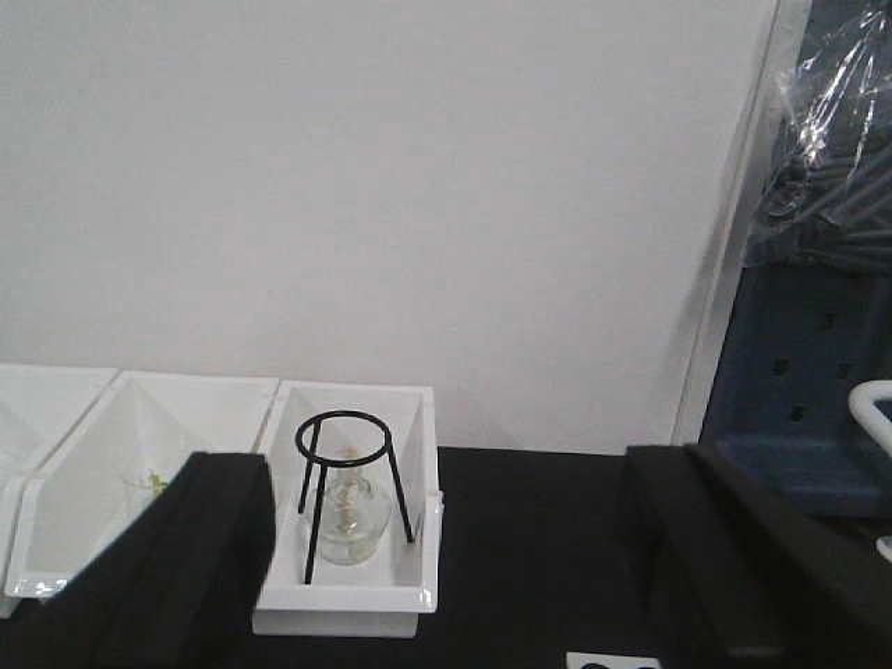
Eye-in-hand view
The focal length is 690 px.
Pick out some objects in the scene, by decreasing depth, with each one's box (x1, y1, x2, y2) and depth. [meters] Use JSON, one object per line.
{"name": "dark blue plastic crate", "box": [701, 265, 892, 517], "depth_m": 0.739}
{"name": "white plastic bin", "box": [0, 364, 117, 617], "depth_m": 0.703}
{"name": "clear glass bottle", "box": [318, 467, 392, 566], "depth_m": 0.618}
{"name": "clear plastic bag", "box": [744, 0, 892, 272], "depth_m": 0.616}
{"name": "white curved tube", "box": [849, 380, 892, 457], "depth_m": 0.594}
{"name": "white plastic bin", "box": [6, 372, 277, 598], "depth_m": 0.573}
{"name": "white plastic bin", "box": [254, 382, 442, 637], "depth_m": 0.518}

